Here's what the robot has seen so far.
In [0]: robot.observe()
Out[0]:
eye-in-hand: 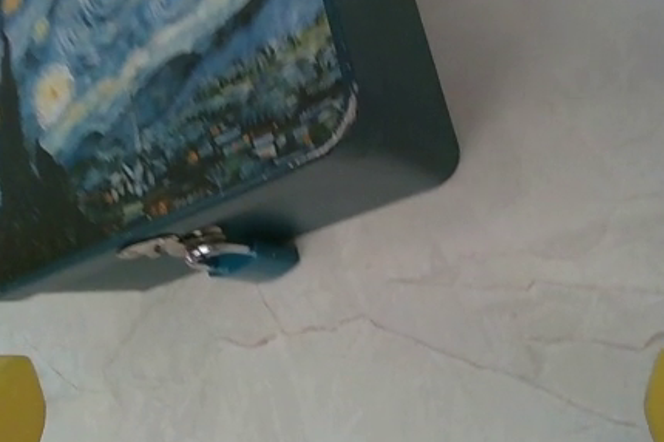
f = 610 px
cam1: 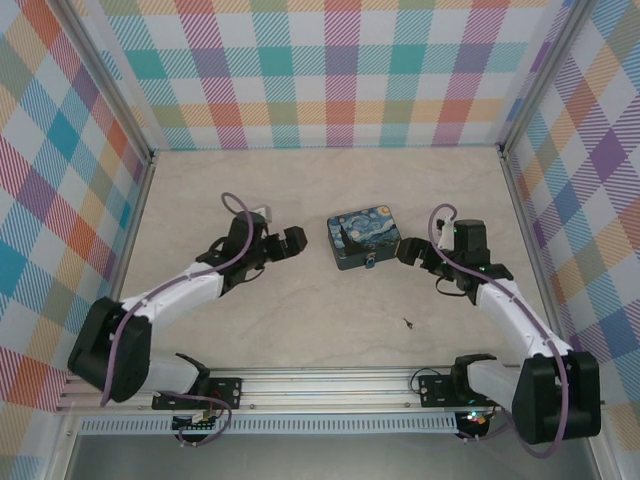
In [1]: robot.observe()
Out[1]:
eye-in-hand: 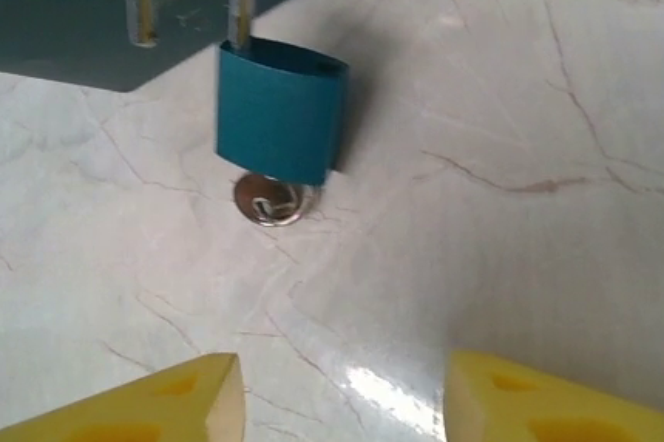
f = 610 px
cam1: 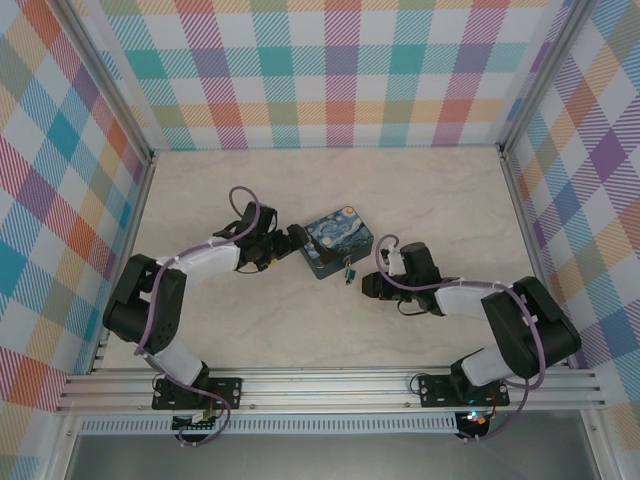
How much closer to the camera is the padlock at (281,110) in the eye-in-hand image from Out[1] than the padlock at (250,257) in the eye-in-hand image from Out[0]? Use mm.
106
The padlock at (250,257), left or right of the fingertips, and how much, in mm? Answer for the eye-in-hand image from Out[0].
left 31
